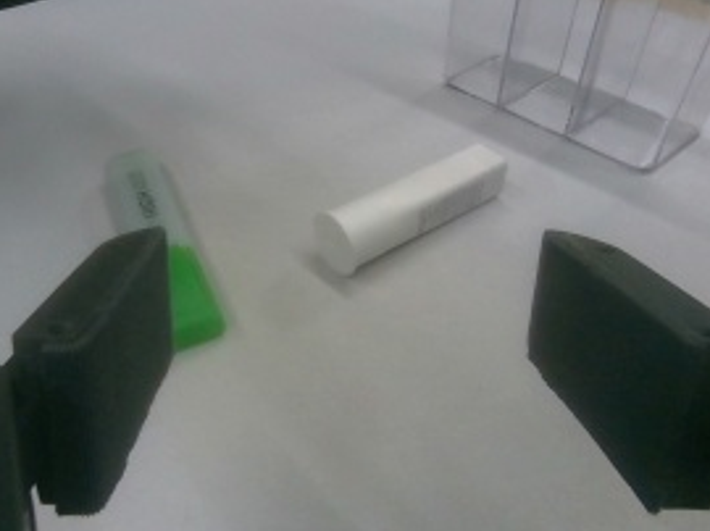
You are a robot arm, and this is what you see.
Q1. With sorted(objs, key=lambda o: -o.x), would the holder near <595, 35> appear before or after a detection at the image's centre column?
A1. Before.

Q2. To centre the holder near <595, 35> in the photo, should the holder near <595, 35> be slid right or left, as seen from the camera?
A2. Left.

